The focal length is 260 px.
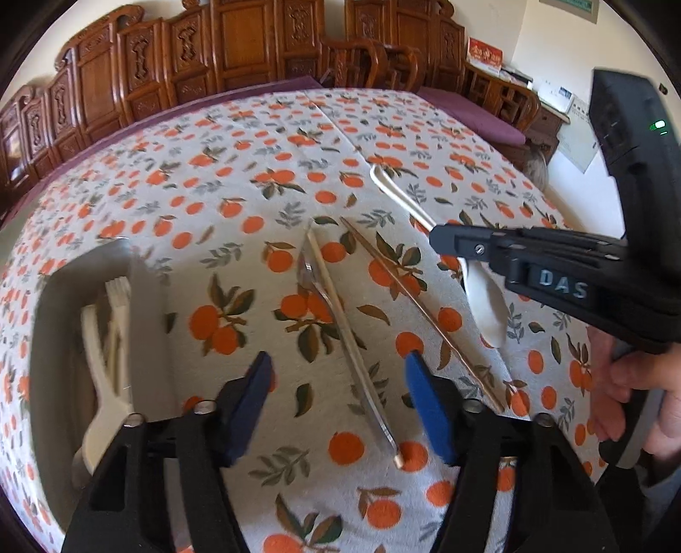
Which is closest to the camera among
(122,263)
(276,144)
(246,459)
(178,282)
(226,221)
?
(246,459)

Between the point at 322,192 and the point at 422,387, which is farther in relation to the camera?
the point at 322,192

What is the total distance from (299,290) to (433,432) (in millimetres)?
137

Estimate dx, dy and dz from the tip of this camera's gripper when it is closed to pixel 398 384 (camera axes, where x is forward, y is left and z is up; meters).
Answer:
(0.027, -0.037, -0.026)

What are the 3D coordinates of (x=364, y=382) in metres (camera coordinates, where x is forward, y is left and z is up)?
(0.157, -0.015, -0.058)

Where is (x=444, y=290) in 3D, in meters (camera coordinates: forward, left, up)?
(0.199, -0.084, -0.001)

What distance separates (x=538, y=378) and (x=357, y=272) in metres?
0.18

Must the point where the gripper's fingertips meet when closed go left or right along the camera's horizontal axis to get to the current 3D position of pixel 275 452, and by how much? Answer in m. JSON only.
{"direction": "left", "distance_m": 0.038}

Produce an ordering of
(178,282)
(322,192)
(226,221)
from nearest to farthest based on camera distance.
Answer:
(178,282) → (226,221) → (322,192)

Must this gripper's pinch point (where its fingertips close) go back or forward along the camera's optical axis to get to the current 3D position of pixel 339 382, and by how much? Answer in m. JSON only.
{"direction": "forward", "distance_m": 0.026}

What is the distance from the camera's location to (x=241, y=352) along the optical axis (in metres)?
0.16

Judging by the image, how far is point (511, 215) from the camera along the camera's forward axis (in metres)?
0.27

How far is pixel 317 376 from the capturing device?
6.20 inches

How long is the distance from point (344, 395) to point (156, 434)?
11.3 cm

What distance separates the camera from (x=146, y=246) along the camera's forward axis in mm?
201

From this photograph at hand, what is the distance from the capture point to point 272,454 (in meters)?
0.13

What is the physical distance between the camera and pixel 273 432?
13.6 cm

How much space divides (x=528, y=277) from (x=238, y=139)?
1.258ft

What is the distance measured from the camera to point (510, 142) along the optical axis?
0.76m

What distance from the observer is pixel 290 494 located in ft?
0.38

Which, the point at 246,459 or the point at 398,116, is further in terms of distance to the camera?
the point at 398,116

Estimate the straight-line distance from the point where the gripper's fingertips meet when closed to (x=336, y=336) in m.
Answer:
0.04

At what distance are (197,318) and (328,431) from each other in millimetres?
120

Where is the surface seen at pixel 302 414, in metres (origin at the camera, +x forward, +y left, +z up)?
(0.144, 0.023, -0.075)

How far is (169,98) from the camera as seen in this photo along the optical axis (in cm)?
70.6

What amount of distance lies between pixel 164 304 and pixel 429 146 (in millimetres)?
396

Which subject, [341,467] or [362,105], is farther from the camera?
[362,105]
